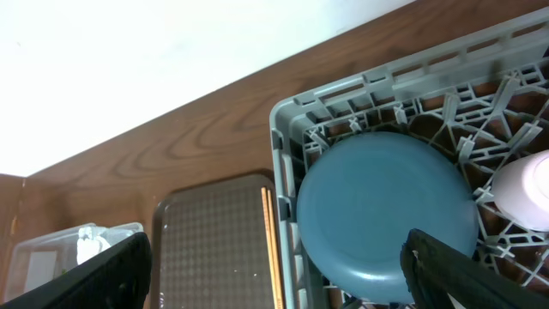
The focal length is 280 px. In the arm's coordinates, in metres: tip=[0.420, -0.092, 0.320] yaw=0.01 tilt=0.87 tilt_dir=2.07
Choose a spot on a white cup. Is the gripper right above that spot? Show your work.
White cup: pixel (521, 179)
Where the gripper would land: (380, 248)
Offset right in the image ~ 0.124 m
Offset up in the image ~ 0.058 m
Image right, in the arm's axes = (cos(yaw), sin(yaw)) = (cos(0.01), sin(0.01)) = (1.000, 0.010)
Image up, in the arm's axes = (-sin(yaw), cos(yaw)) = (-0.010, 1.000)
Move = offset right * image right + offset up * image up = 0.124 * (1.000, 0.010) + 0.058 * (-0.010, 1.000) = (0.123, 0.059) m
Goal = tip + move = (0.420, -0.092) + (0.123, 0.059) = (0.543, -0.033) m
Distance to move = sqrt(0.123**2 + 0.059**2) = 0.136 m
Lined up (within 0.02 m)? 0.136 >= 0.02, so no
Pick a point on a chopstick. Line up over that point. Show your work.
Chopstick: pixel (266, 192)
Where the gripper would land: (380, 248)
Offset right in the image ~ -0.194 m
Offset up in the image ~ 0.087 m
Image right, in the arm's axes = (cos(yaw), sin(yaw)) = (cos(0.01), sin(0.01)) = (1.000, 0.010)
Image up, in the arm's axes = (-sin(yaw), cos(yaw)) = (-0.010, 1.000)
Move = offset right * image right + offset up * image up = -0.194 * (1.000, 0.010) + 0.087 * (-0.010, 1.000) = (-0.195, 0.085) m
Goal = tip + move = (0.420, -0.092) + (-0.195, 0.085) = (0.225, -0.007) m
Distance to move = sqrt((-0.195)**2 + 0.085**2) = 0.213 m
Lined up before the move (within 0.02 m)? 0.213 >= 0.02, so no
